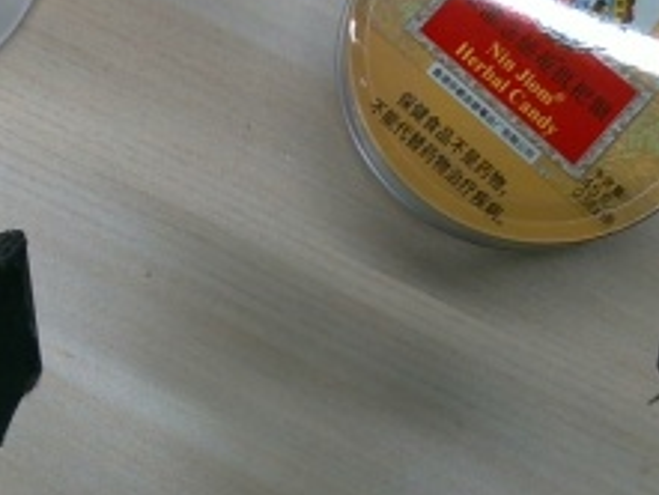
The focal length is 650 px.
Input: Looking at this photo, what's the depth of the tin seen at 541,52? Round it. Spell it out.
Output: twelve centimetres
Input: Given point 499,120 and point 532,415, return the one closer to the camera.
Output: point 499,120
Input: What is the distance between the camera and point 120,31? Round it. Spell it out.
Output: fourteen centimetres
Input: Depth of point 144,424 from the viewer? Round it. Spell it out.
Output: fourteen centimetres
Input: How far off is point 114,254 from whoever took this picture? Round it. Spell it out.
Output: fourteen centimetres
Input: Could you tell me how far apart point 532,415 and the tin seen at 541,52 really are? Round it. Spell it out.
Output: seven centimetres
